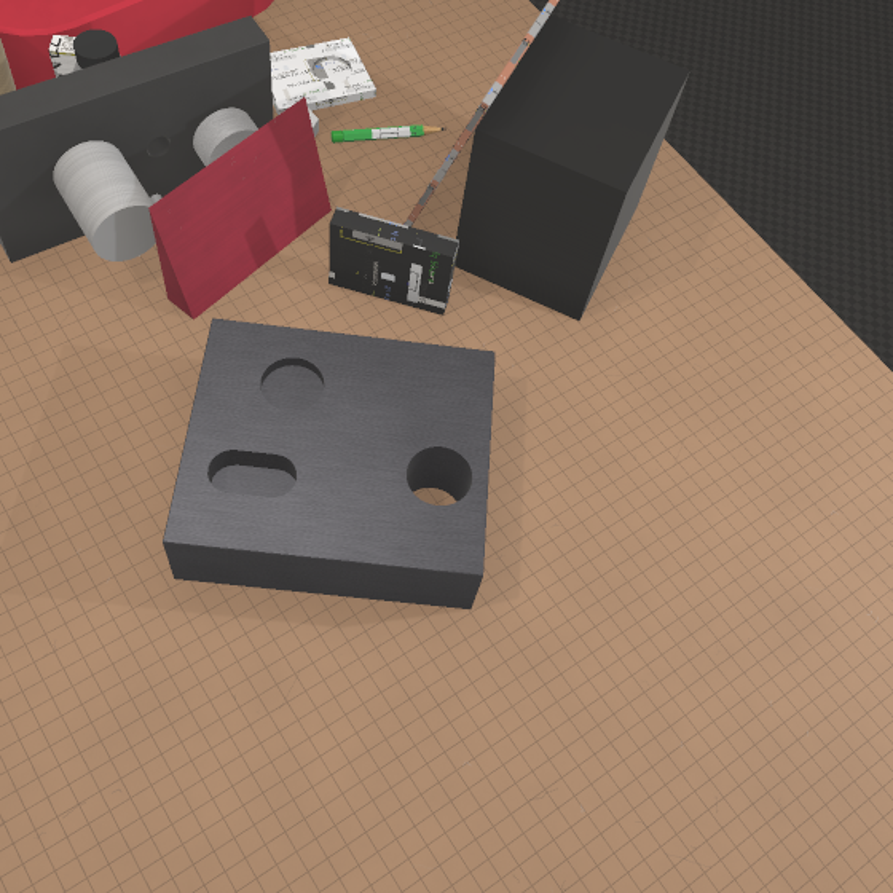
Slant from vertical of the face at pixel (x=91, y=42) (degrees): 90 deg
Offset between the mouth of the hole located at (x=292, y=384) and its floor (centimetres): 0.9 centimeters
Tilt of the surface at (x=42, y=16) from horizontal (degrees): 0 deg
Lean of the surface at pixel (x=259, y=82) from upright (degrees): 0 deg
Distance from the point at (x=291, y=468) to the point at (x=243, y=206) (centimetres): 20.6 centimeters
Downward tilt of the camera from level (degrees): 60 deg
